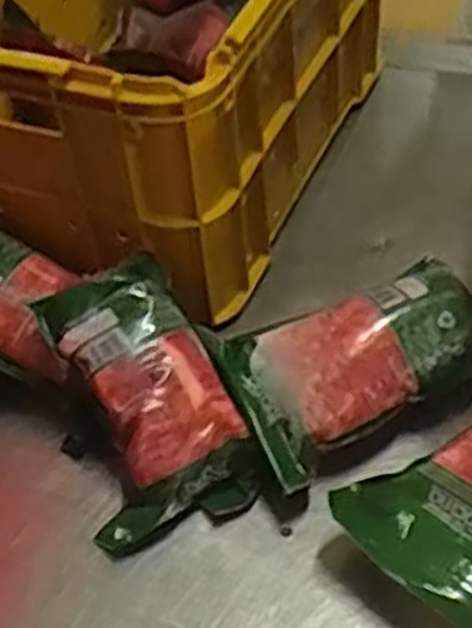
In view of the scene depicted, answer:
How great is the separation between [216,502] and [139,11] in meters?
0.689

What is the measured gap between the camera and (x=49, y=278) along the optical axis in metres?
0.788

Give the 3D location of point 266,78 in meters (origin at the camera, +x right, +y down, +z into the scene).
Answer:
(0.026, -0.194, 0.806)

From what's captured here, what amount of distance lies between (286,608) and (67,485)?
0.681 feet

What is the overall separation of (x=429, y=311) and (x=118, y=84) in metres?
0.284

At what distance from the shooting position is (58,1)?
3.624 feet

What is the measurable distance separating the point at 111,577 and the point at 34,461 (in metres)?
0.137

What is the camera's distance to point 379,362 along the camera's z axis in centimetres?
71.0

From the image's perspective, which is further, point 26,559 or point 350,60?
point 350,60

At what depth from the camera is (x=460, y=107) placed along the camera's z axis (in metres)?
1.075

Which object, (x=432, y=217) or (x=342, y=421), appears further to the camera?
(x=432, y=217)

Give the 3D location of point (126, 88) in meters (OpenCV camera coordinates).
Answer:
(-0.077, -0.157, 0.689)

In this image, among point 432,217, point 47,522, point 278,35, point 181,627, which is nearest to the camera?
point 181,627

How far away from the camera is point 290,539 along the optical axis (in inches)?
26.86

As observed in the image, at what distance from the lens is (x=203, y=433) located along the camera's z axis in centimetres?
68.4

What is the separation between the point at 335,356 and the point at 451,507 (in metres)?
0.154

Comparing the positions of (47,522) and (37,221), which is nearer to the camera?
(47,522)

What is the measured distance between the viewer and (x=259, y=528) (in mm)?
691

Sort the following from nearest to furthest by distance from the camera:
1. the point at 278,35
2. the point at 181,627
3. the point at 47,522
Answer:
the point at 181,627, the point at 47,522, the point at 278,35

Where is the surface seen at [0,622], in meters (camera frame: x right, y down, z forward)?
(-0.173, 0.226, 0.660)

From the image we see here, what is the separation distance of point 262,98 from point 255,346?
216mm

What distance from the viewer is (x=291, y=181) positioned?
0.925m

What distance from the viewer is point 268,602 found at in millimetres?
648
